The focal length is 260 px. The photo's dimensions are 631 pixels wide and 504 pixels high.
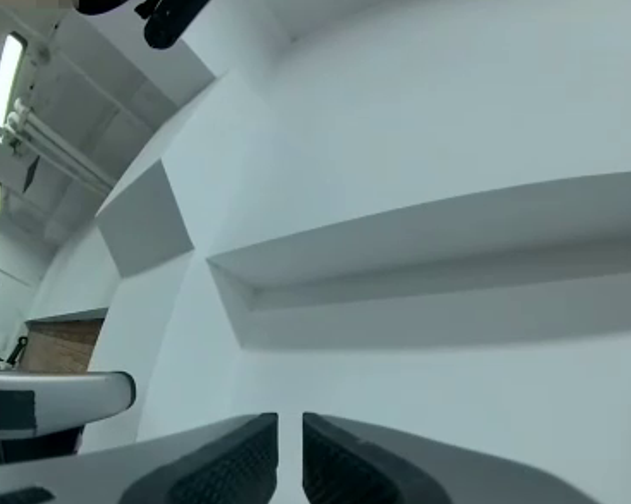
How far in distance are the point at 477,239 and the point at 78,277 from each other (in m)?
1.985

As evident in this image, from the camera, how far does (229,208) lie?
558mm

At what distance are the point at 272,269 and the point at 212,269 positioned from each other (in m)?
0.128

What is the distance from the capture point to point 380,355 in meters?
0.395

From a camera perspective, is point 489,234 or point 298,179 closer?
point 489,234

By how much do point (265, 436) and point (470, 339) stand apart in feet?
1.206

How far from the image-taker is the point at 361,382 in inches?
15.10

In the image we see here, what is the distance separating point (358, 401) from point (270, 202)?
1.260ft

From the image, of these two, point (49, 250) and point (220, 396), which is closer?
point (220, 396)

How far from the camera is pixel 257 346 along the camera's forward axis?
0.516 metres

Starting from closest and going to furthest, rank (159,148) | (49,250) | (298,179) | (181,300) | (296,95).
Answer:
(181,300) < (298,179) < (159,148) < (296,95) < (49,250)

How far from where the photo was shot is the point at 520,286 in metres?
0.350

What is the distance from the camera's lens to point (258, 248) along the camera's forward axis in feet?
1.493

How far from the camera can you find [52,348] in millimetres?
1385

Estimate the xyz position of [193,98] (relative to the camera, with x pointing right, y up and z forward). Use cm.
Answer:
(-41.2, 55.1, 80.8)

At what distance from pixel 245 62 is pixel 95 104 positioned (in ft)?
6.014

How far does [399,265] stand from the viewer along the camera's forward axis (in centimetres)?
45.4

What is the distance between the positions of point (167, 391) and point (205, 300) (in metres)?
0.188

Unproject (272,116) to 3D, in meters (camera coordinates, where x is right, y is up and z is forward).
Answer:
(-0.123, 0.416, 0.756)

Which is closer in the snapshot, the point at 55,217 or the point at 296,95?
the point at 296,95

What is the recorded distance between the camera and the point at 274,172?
0.546 meters

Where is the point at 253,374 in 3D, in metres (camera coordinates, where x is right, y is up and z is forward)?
(-0.125, -0.249, 0.482)

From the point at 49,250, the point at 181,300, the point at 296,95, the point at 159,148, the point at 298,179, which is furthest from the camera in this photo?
the point at 49,250
